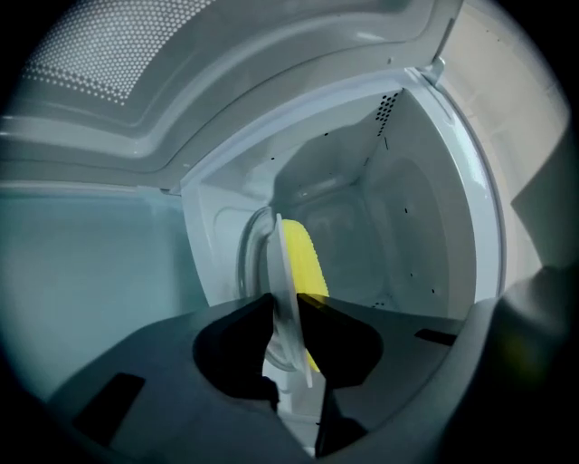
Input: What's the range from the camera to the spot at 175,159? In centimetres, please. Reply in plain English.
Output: Roughly 7.7 cm.
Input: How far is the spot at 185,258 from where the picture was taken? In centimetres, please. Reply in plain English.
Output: Around 11.3 cm.
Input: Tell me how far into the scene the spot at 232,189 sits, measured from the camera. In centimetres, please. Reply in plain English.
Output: 13.4 cm, roughly.
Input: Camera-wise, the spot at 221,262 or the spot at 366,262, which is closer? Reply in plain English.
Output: Going with the spot at 221,262.
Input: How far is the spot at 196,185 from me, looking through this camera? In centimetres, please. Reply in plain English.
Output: The camera is 9.8 cm from the spot at 196,185.
